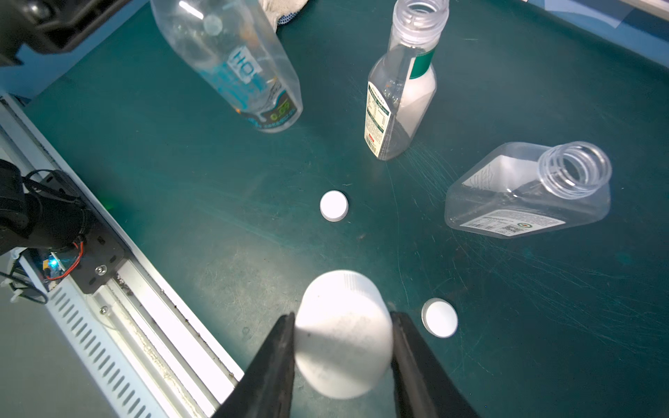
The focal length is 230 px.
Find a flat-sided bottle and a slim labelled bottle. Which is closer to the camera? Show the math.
Flat-sided bottle: pixel (525, 194), depth ≈ 19.9 cm
Slim labelled bottle: pixel (401, 91), depth ≈ 23.3 cm
Compare the depths: 19.9 < 23.3
Closer to the camera: flat-sided bottle
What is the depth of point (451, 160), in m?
0.355
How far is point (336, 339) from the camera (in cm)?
8.1
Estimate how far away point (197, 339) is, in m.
0.303
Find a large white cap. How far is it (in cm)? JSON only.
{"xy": [344, 333], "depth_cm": 8.1}
